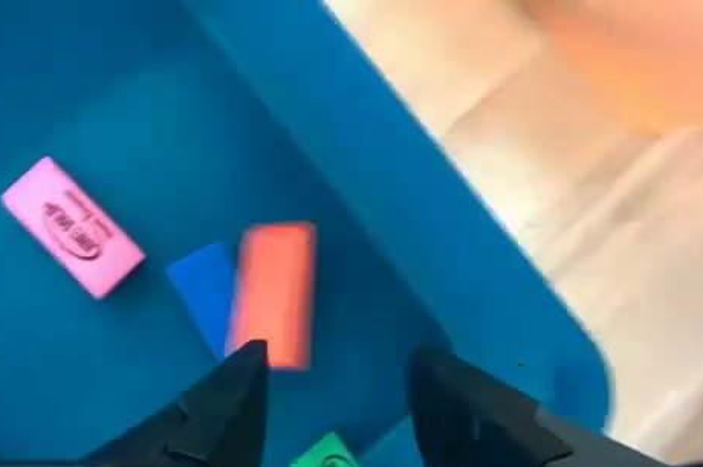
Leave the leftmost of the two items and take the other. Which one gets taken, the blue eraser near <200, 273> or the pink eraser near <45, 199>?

the blue eraser

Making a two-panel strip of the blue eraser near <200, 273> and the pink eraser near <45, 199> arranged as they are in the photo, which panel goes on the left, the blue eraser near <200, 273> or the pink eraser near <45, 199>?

the pink eraser

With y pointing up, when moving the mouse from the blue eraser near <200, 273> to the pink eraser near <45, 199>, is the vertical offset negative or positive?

positive

